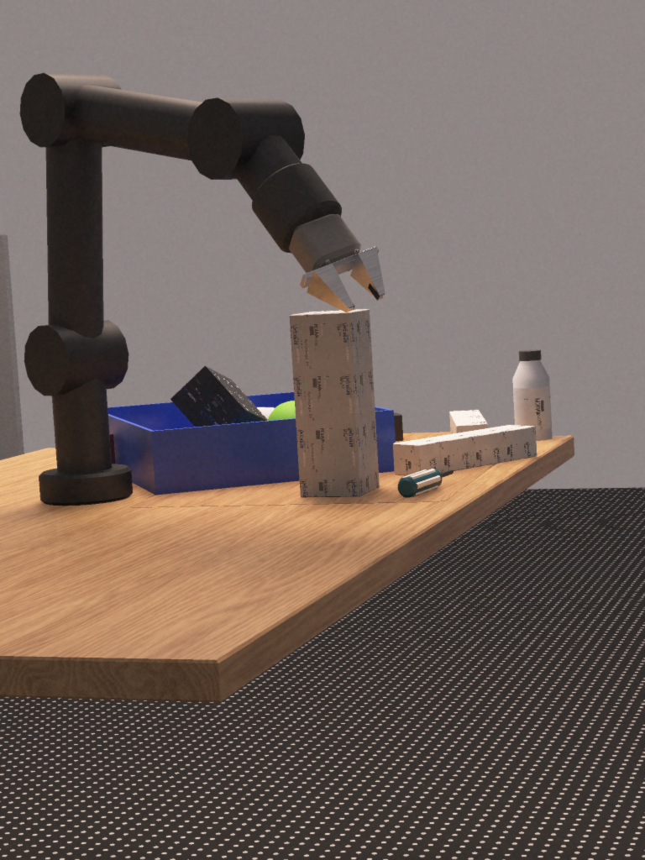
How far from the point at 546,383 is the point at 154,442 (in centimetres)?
60.1

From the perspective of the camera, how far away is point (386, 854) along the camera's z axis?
9.171 ft

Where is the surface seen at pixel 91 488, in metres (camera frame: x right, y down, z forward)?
(-0.262, 0.066, 2.005)

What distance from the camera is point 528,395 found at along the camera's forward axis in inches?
93.44

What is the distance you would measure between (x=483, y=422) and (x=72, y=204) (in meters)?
0.628

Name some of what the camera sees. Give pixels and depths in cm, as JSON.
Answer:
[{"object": "bottle", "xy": [532, 395], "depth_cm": 237.3}]

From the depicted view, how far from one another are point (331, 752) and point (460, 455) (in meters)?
1.403

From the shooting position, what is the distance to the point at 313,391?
1942 millimetres

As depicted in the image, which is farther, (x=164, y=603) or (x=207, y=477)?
(x=207, y=477)

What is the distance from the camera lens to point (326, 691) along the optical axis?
151.96 inches

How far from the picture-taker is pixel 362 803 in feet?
10.048

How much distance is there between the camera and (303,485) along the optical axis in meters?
1.958

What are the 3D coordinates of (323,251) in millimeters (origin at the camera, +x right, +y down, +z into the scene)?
(1, -174, 1720)

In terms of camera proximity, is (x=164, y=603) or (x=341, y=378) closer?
(x=164, y=603)

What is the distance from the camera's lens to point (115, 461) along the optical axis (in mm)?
2284

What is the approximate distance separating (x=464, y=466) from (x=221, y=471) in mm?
293

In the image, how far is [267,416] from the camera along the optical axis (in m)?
2.383

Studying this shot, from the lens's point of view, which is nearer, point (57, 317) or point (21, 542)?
point (21, 542)
